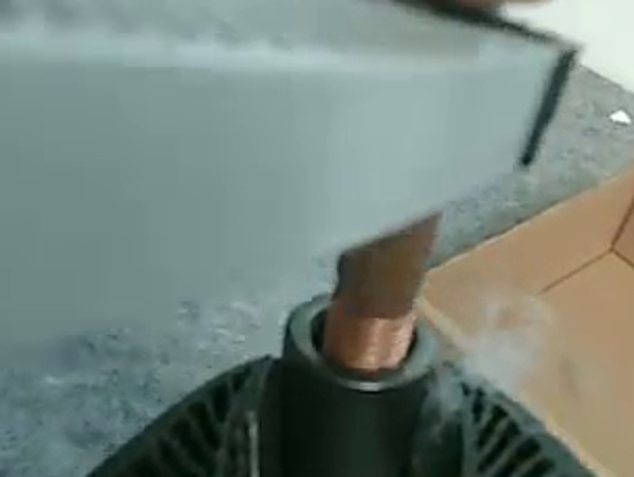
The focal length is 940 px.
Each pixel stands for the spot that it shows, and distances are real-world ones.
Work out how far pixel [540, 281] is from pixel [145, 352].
Straight line: 0.148 m.

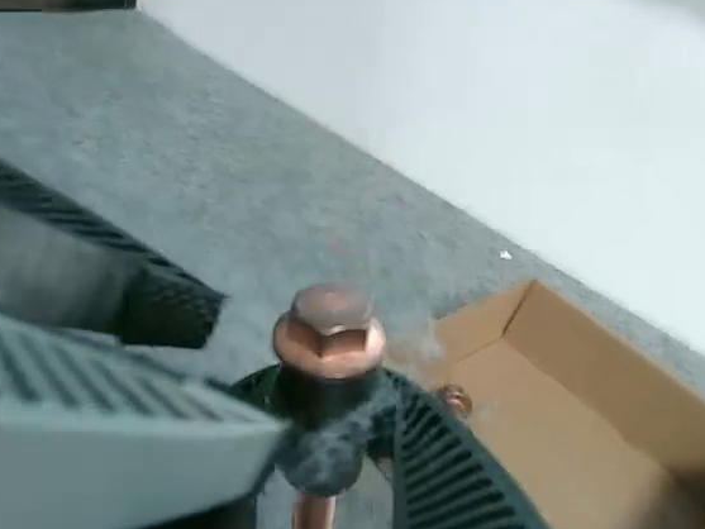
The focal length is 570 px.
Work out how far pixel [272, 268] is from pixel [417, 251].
Straight line: 0.124 m.

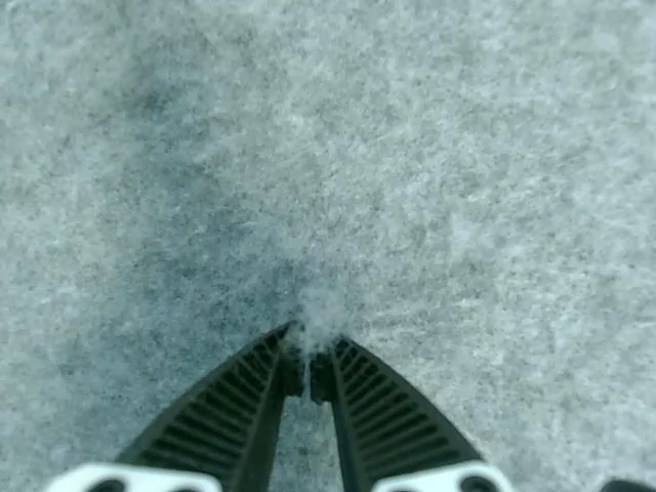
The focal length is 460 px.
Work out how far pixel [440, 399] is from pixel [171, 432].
Straight line: 0.076 m.

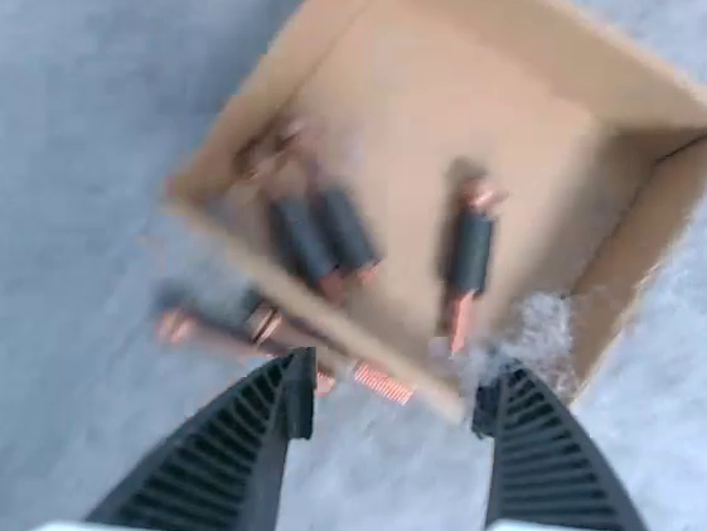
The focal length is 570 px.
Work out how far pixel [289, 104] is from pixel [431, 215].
Straight line: 0.076 m.

